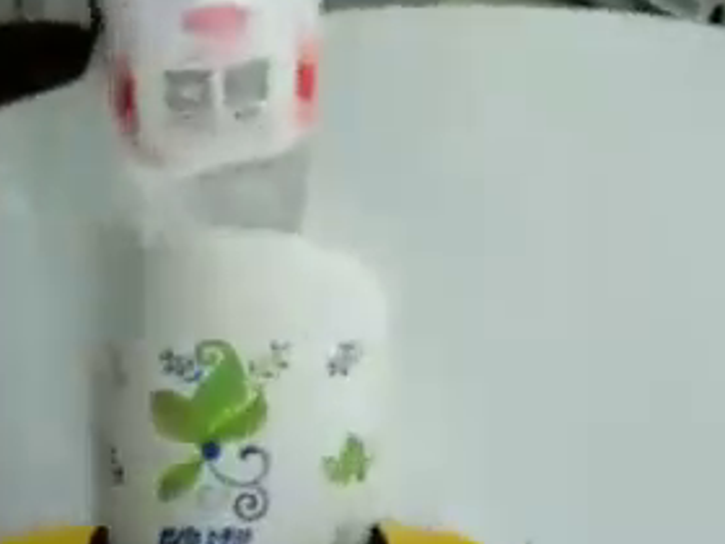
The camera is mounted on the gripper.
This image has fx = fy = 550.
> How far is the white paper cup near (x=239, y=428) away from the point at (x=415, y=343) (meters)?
0.104 m
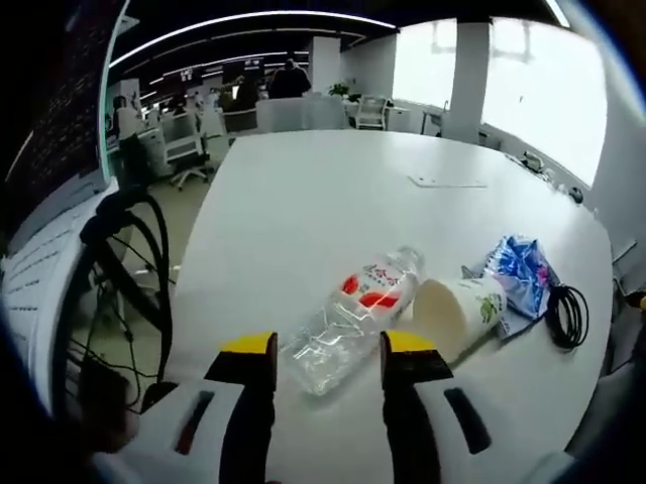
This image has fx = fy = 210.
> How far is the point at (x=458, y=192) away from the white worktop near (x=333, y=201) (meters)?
0.313 m
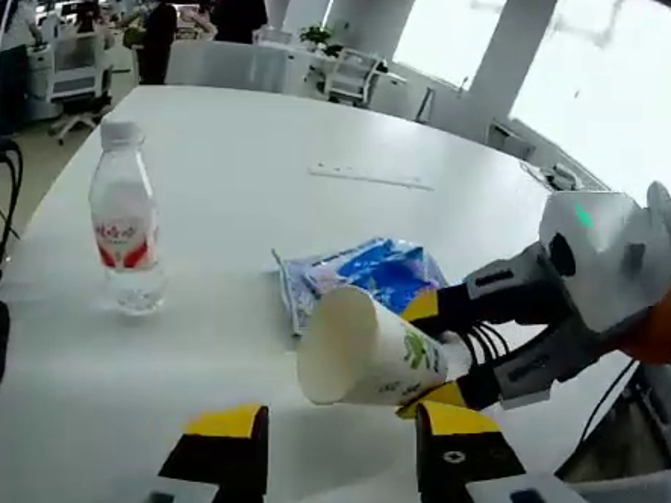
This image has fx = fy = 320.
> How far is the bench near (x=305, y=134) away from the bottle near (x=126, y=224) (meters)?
0.595 m
